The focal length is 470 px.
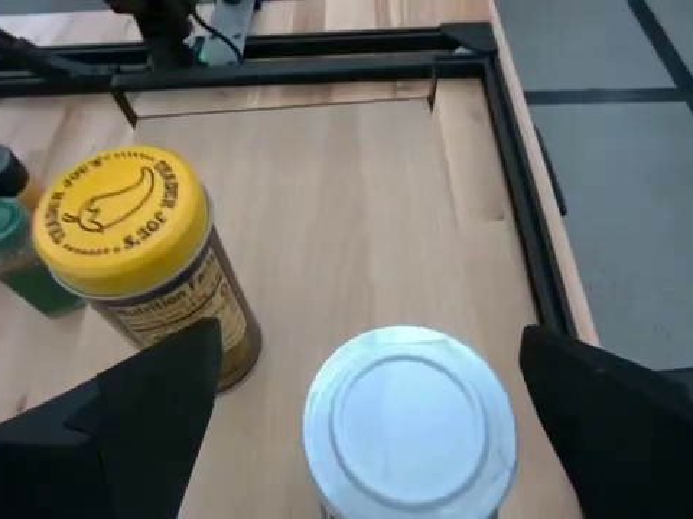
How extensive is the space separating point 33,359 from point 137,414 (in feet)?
1.271

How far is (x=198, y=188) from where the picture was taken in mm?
136

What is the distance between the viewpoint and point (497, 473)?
0.295 ft

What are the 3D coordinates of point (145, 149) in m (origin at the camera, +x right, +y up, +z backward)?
(-0.061, 0.034, -0.140)

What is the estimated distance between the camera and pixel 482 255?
418 millimetres

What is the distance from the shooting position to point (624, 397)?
0.076 metres

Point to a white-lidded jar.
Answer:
[407, 420]

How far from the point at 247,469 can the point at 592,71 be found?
1.905m

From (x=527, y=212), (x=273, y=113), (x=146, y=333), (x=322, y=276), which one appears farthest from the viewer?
(x=527, y=212)

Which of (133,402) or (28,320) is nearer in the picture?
(133,402)

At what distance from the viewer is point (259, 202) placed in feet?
0.877

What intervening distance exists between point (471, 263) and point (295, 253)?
0.215 m

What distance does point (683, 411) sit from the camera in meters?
0.068

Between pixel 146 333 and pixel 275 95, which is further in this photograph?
pixel 275 95

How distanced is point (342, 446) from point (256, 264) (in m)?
0.162

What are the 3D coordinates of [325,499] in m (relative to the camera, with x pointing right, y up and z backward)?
(-0.004, -0.047, -0.092)

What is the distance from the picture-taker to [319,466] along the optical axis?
9.3cm

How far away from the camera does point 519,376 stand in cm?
35.7
